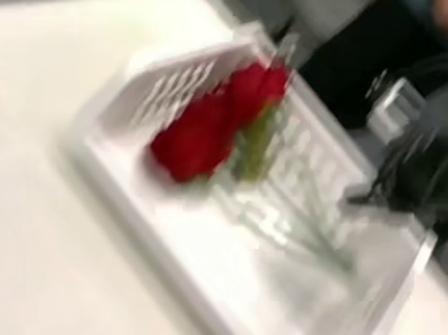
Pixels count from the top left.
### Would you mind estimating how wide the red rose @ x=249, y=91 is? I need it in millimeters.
~55 mm.

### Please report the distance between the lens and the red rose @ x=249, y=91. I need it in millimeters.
~761 mm.

